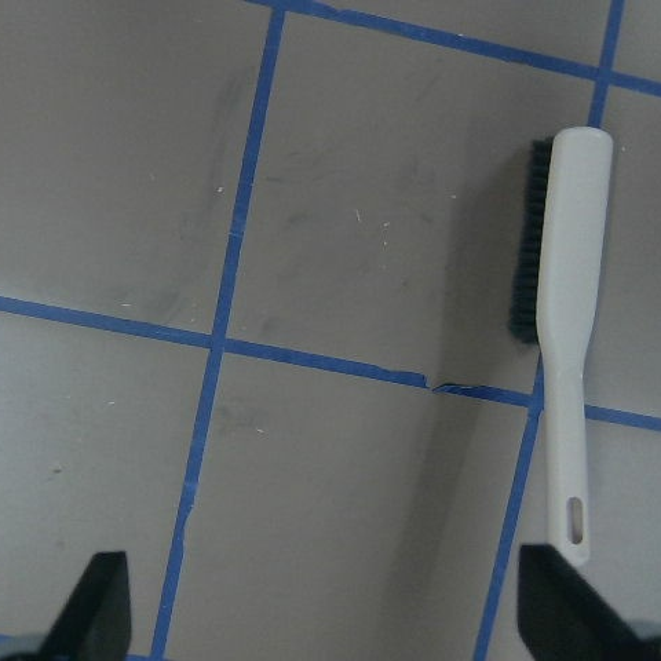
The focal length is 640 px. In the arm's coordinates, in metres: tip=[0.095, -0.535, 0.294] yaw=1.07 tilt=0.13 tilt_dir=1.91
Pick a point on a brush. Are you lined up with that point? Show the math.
Brush: at (569, 171)
Going straight down, the gripper lands at: (257, 410)
Error right in the image ~ 0.198 m
Error up in the image ~ 0.153 m
Image right, in the arm's axes = (cos(yaw), sin(yaw)) = (cos(1.07), sin(1.07)) = (0.480, 0.877)
Image up, in the arm's axes = (-sin(yaw), cos(yaw)) = (-0.877, 0.480)
Move = error right * image right + error up * image up = 0.198 * (0.480, 0.877) + 0.153 * (-0.877, 0.480) = (-0.039, 0.247) m
Target = tip + move = (0.095, -0.535) + (-0.039, 0.247) = (0.056, -0.288) m
Length of the move = sqrt((-0.039)**2 + 0.247**2) = 0.250 m
Lined up (within 0.02 m)? 0.250 >= 0.02, so no
